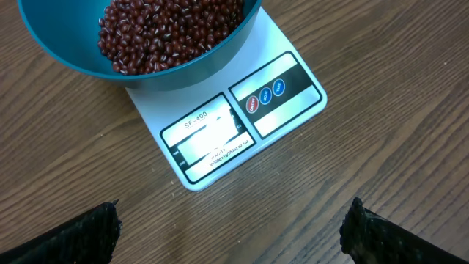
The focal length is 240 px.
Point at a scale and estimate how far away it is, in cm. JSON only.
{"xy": [215, 120], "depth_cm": 21.2}
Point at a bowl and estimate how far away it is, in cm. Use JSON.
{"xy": [61, 21], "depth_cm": 17.4}
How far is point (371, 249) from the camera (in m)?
0.081
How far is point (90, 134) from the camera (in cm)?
23.6
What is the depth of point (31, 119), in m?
0.243
